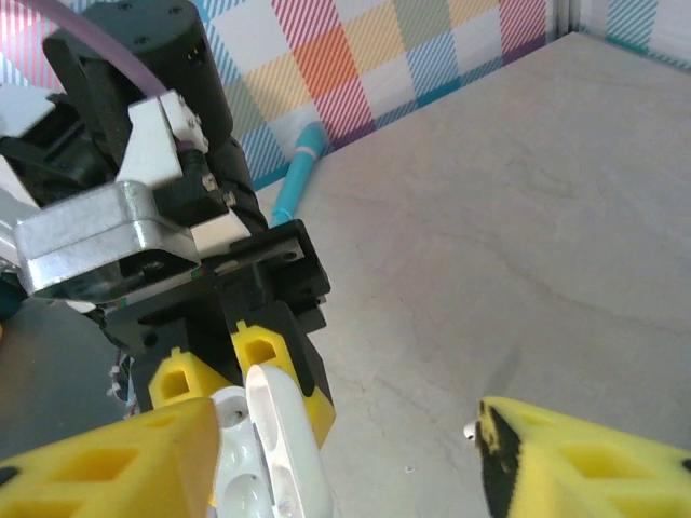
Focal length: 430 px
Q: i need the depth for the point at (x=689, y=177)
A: 18 inches
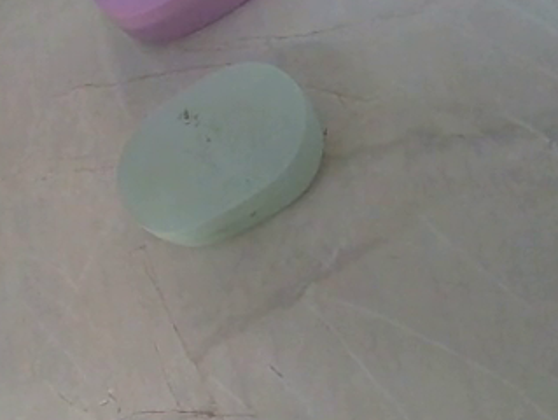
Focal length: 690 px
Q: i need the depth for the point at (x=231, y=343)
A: 8 inches
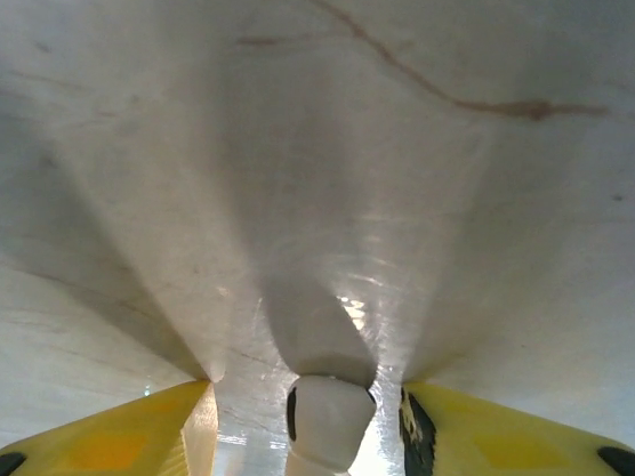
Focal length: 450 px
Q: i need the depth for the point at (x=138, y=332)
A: 3 inches
